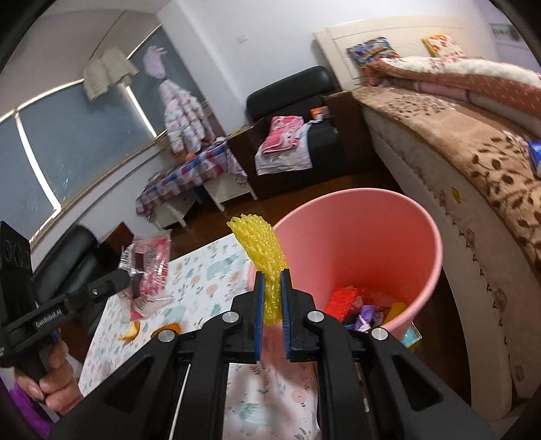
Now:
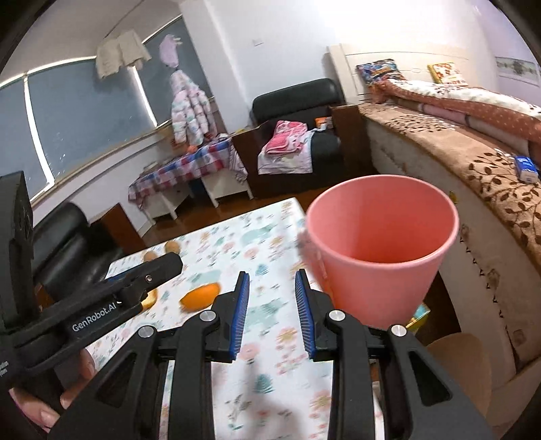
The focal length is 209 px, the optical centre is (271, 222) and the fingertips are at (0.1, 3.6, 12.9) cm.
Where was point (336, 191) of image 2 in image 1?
[307, 208]
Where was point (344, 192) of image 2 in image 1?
[316, 209]
